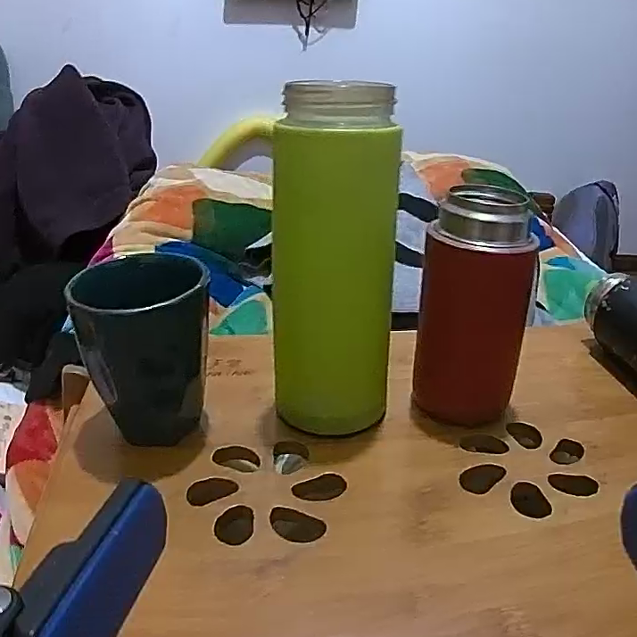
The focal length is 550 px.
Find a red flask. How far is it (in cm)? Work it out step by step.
Pixel: (469, 324)
Edge pixels: (421, 300), (529, 311)
Span in pixels = √((529 − 421)² + (311 − 300)²) = 109 px
Real span ≈ 5.8 cm
Depth = focal length × real span / span in pixels = 550 × 5.8 / 109 = 29.3 cm
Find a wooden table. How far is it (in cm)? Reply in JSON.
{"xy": [395, 627], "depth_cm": 19.2}
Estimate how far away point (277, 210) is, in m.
0.25
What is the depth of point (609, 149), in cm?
198.1
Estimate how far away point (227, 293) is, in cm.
69.2
